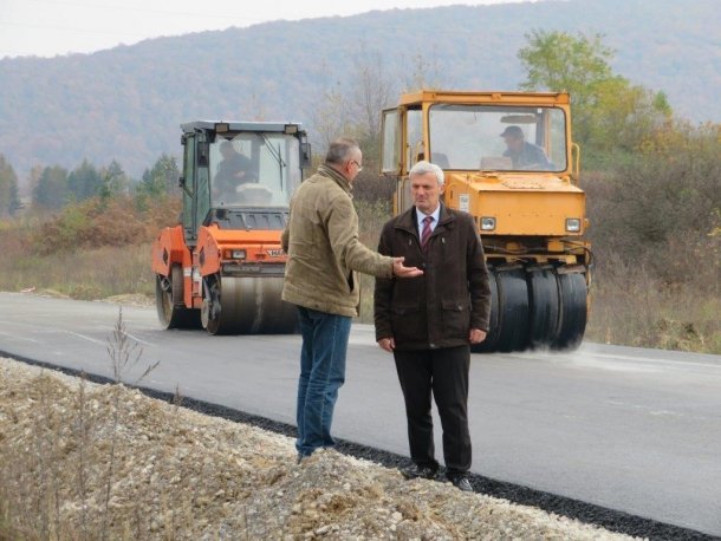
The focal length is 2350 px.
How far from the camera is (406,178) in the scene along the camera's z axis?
27.3 m

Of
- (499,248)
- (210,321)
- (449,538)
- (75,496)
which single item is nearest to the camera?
(449,538)

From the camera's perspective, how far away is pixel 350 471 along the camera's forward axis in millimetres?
11543

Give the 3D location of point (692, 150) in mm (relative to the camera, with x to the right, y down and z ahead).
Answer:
(7088, -2565, 50264)

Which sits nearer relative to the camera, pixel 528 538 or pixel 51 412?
pixel 528 538

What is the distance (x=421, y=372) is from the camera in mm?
12764

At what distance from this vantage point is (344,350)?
43.5ft

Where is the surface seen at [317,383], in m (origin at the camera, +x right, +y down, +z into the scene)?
(-0.24, 0.64, 13.28)

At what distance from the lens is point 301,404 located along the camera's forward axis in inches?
535

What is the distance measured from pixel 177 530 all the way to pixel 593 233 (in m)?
38.0

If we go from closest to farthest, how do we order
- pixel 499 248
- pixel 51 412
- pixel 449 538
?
pixel 449 538 < pixel 51 412 < pixel 499 248

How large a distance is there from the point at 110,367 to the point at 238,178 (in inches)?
346

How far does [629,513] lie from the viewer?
11.5m

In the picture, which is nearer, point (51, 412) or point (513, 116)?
point (51, 412)

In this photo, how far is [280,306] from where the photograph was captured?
30805 millimetres

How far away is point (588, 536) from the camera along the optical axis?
10.6 m

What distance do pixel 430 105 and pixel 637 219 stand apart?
20.2m

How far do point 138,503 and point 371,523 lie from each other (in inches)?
55.8

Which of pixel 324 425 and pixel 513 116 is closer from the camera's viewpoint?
pixel 324 425

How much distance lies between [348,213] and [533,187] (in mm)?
13614

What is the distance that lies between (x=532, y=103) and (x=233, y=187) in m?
5.80

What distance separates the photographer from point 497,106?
27.8 m

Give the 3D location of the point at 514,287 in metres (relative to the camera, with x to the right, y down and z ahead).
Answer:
(1.72, 0.19, 26.22)
